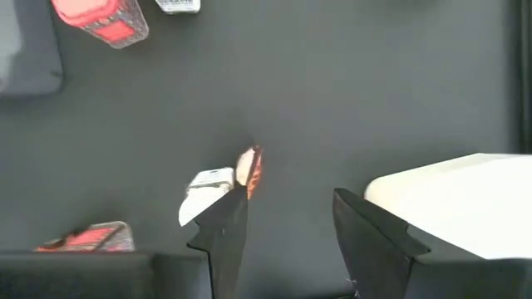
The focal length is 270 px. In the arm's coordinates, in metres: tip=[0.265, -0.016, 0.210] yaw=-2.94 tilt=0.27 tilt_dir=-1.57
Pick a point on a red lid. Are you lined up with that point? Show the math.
Red lid: at (80, 12)
Going straight down, the gripper lands at: (265, 147)
Gap right in the image ≈ -0.156 m
Gap up in the image ≈ 0.119 m
Image right, in the arm's axes = (cos(yaw), sin(yaw)) = (cos(-2.94), sin(-2.94)) = (-0.980, -0.200)
Image up, in the arm's axes = (-sin(yaw), cos(yaw)) = (0.200, -0.980)
Move = gap right × image right + gap up × image up = -0.156 × (-0.980, -0.200) + 0.119 × (0.200, -0.980) = (0.177, -0.085) m
Goal = tip + move = (0.265, -0.016) + (0.177, -0.085) = (0.442, -0.101) m
Distance to move = √(0.177² + (-0.085)²) = 0.196 m
Lined up (within 0.02 m)? 0.196 ≥ 0.02, so no
